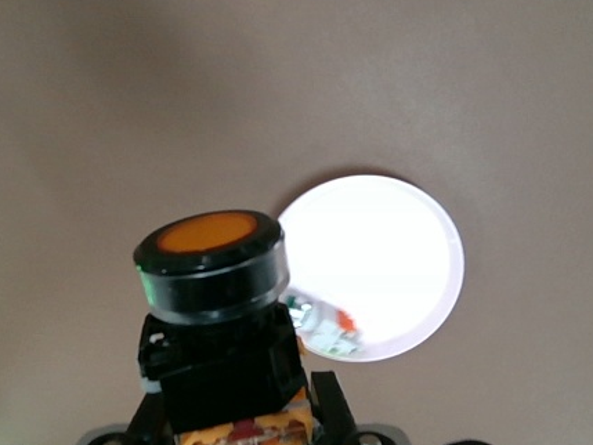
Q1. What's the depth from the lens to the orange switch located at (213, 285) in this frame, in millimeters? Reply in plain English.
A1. From the lens, the orange switch located at (213, 285) is about 117 mm away.

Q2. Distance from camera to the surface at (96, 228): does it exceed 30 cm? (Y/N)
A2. Y.

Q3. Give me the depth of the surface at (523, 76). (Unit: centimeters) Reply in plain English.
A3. Along the camera's viewing axis, the surface at (523, 76) is 46.3 cm out.

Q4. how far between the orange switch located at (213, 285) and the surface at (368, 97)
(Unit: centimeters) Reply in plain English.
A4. The distance of the orange switch located at (213, 285) from the surface at (368, 97) is about 38.0 cm.

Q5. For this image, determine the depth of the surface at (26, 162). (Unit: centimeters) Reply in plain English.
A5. Relative to the camera, the surface at (26, 162) sits at a depth of 48.1 cm.

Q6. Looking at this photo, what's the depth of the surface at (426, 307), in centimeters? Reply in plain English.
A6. The surface at (426, 307) sits 52.0 cm from the camera.

